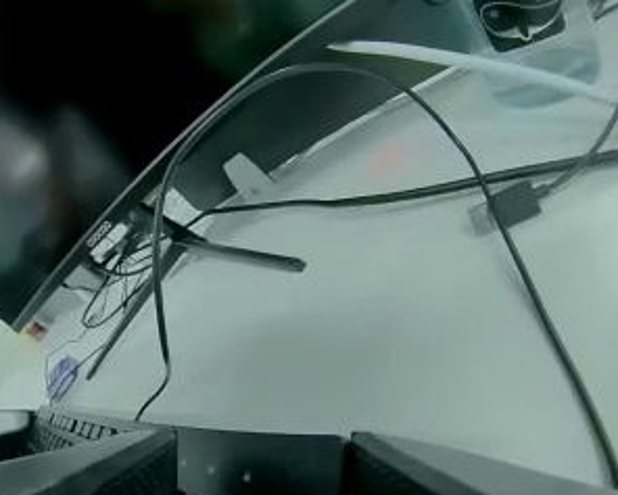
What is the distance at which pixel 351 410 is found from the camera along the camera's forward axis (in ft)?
0.39

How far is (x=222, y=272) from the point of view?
0.954 ft

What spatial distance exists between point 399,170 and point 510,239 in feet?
0.38

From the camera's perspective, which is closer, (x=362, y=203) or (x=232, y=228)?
(x=362, y=203)

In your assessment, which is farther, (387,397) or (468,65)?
(468,65)

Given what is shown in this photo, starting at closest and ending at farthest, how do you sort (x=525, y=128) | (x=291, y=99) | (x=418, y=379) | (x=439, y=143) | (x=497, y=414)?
(x=497, y=414)
(x=418, y=379)
(x=525, y=128)
(x=439, y=143)
(x=291, y=99)

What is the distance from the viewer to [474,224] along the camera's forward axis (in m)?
0.15

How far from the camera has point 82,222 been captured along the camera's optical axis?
10.21 inches

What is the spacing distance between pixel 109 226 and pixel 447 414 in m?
0.30

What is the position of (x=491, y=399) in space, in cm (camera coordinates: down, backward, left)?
(4.9, -9.2, -6.2)

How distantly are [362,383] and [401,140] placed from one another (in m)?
0.20

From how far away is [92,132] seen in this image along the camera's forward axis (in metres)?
0.21

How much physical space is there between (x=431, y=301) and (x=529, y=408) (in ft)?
0.20

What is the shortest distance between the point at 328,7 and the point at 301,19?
19 mm

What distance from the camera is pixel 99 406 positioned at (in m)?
0.25

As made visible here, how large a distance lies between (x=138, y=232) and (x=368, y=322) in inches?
20.87

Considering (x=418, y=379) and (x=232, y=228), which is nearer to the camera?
(x=418, y=379)

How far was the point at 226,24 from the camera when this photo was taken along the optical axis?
0.606ft

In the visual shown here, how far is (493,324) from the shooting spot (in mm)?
111

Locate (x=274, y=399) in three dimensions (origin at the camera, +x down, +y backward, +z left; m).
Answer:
(0.076, -0.145, 0.016)

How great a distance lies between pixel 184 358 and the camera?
0.733 ft

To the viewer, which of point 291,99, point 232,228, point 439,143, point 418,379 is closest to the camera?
point 418,379

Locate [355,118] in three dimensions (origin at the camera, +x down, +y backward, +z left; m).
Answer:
(-0.141, -0.338, -0.053)
